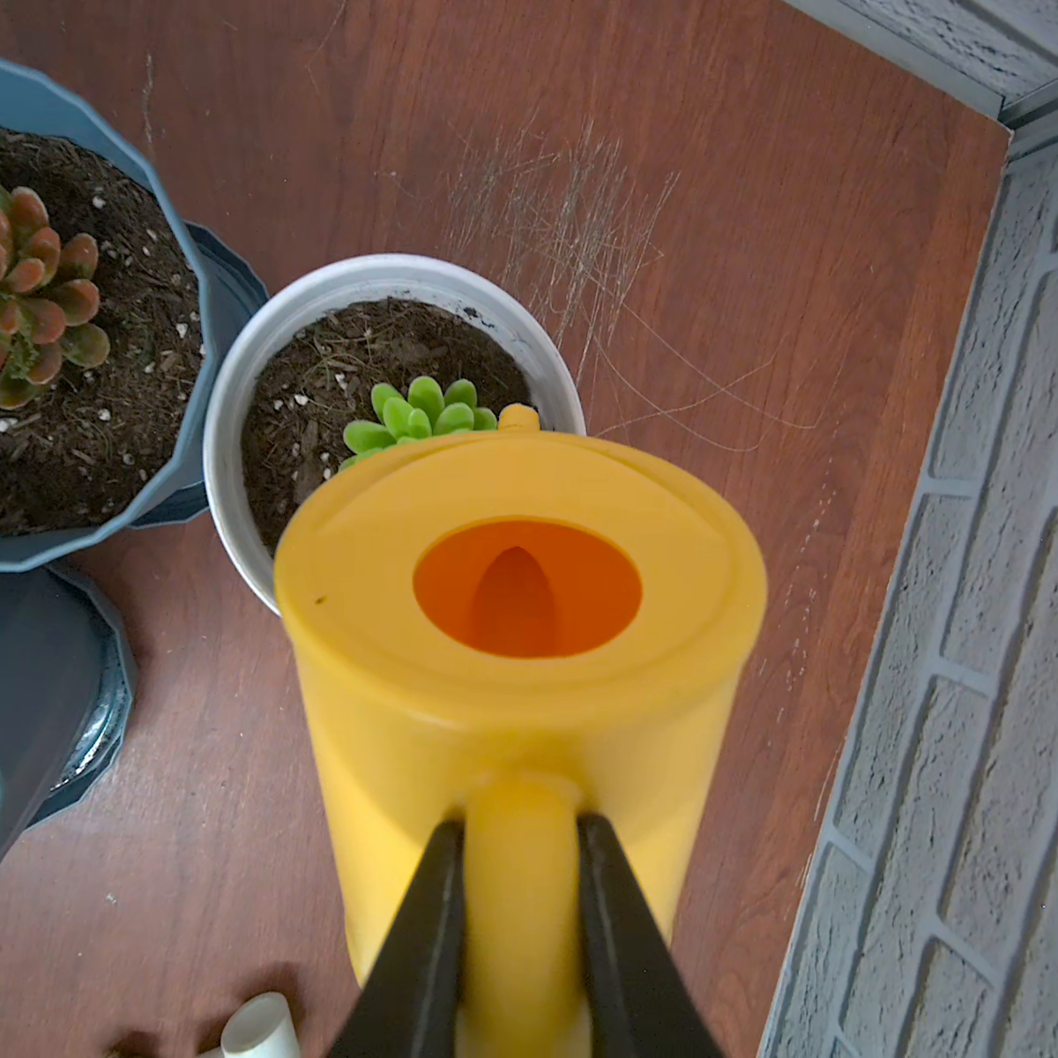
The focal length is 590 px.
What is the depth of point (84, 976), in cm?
31.1
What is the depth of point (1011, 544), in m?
0.384
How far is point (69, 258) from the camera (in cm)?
19.1
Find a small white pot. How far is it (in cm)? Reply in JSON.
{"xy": [373, 277], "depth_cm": 20.5}
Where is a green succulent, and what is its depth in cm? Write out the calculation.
Location: (432, 413)
Endpoints: (345, 430), (476, 396)
Span in pixels = sqrt((476 - 345)**2 + (430 - 396)**2) = 135 px
True span ~ 5.0 cm
Depth = focal length * true span / span in pixels = 590 * 5.0 / 135 = 21.9 cm
